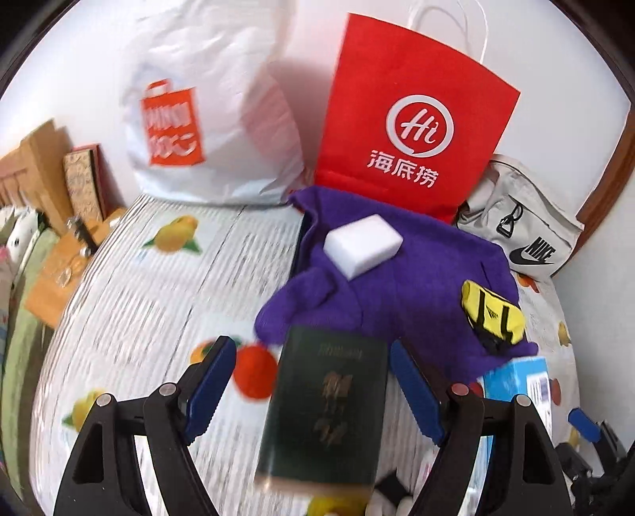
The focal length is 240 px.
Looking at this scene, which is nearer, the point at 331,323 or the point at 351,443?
the point at 351,443

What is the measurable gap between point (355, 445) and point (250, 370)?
11.4cm

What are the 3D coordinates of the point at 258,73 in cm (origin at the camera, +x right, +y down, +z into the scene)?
(-5.0, -18.3, 16.0)

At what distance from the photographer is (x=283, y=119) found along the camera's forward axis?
0.239 meters

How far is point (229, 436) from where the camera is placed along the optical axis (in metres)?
0.164

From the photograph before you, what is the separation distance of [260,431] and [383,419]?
103mm

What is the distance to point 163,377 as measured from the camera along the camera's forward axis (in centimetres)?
17.8

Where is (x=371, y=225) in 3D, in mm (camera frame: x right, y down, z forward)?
(67, -59, 276)

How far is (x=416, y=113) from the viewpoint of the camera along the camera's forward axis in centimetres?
22.1

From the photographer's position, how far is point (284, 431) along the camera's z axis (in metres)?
0.127

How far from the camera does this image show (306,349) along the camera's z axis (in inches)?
6.36

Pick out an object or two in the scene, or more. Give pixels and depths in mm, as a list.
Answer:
- white plastic bag [206, 115]: 176 mm
- dark green book [326, 405]: 141 mm
- table [139, 285]: 223 mm

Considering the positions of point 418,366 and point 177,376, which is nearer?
point 418,366

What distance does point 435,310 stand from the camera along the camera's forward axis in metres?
0.270

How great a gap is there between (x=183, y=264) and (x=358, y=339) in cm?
20.6

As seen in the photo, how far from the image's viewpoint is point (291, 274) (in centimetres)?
23.0

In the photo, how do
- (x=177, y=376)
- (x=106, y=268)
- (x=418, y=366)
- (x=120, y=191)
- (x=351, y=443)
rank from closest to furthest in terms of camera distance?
(x=418, y=366) < (x=351, y=443) < (x=177, y=376) < (x=106, y=268) < (x=120, y=191)

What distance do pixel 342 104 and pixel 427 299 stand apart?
259 millimetres
